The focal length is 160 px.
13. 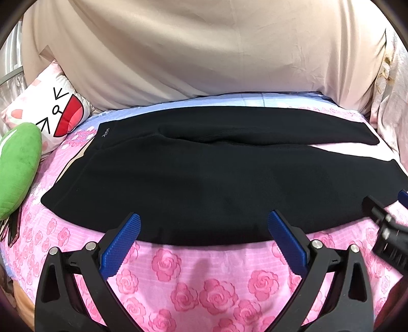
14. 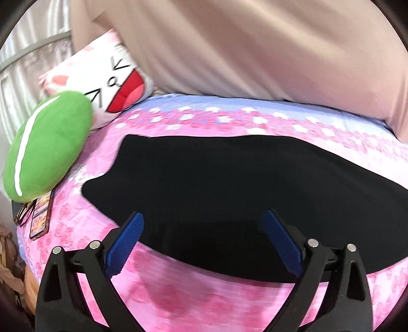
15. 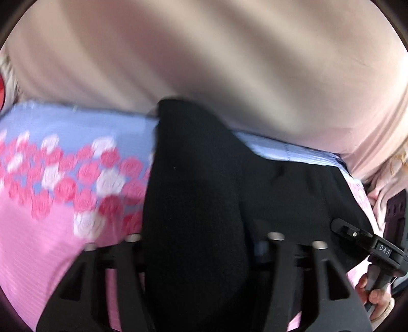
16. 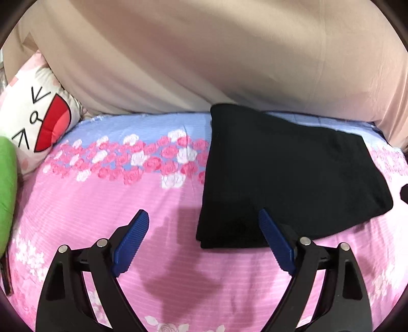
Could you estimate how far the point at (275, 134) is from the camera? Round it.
20 cm
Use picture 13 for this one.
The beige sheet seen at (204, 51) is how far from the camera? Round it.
33 cm
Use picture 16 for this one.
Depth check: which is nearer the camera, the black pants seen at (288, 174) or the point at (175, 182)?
The black pants seen at (288, 174)
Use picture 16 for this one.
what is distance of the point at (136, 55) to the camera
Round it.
23 cm
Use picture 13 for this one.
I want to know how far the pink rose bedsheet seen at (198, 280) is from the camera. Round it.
13 cm
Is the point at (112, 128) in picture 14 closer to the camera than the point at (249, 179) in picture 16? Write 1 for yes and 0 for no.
0
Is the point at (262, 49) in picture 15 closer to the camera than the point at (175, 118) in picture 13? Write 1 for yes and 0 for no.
1
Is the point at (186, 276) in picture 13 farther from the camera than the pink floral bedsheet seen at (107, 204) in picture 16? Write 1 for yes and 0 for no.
0
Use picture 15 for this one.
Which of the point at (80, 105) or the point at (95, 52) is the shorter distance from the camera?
The point at (95, 52)
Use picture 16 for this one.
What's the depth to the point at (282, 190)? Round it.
15 cm
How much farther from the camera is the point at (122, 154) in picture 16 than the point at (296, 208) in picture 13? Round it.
10 cm
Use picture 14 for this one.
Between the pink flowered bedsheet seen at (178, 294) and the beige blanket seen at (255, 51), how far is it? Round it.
49 cm
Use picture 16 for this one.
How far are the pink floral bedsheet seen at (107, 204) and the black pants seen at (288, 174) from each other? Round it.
25 cm
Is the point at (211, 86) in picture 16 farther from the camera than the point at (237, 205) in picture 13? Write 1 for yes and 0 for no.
1
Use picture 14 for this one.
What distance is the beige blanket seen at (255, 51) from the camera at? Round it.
31 cm
